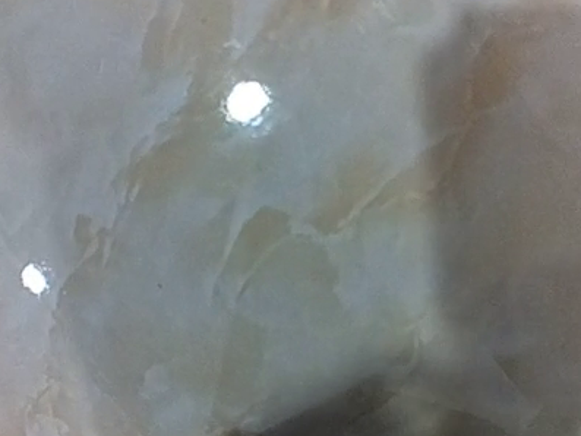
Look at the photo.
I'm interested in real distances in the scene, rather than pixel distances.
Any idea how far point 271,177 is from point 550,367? 62 millimetres
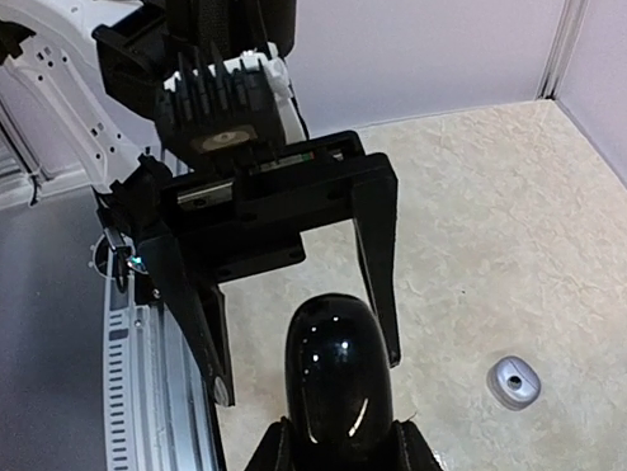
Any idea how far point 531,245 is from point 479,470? 316 millimetres
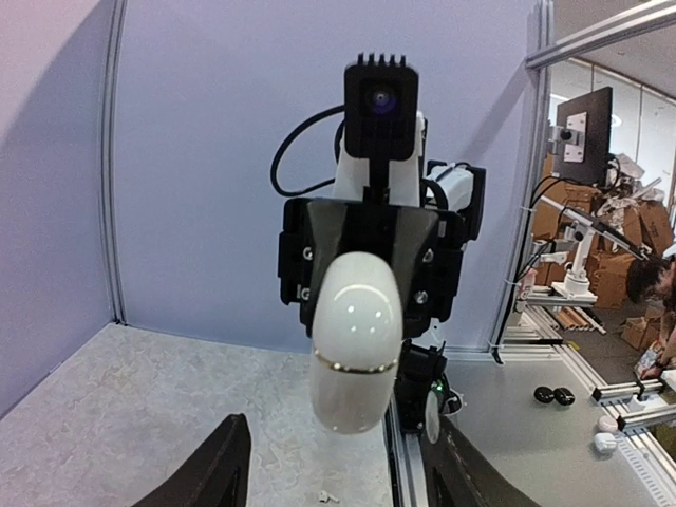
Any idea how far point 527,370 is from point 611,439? 303 millimetres
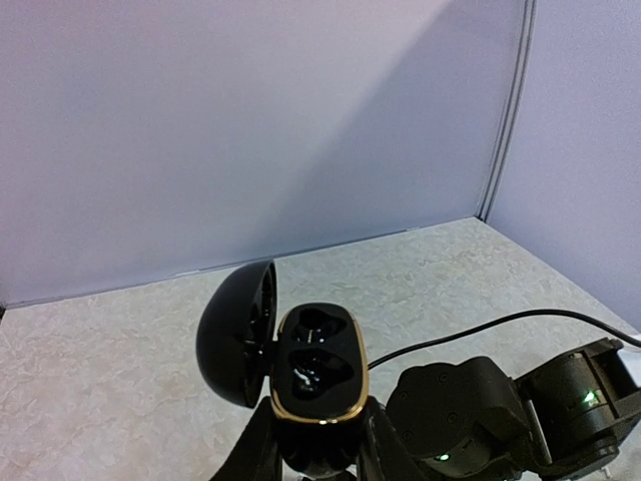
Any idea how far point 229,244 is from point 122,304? 217 millimetres
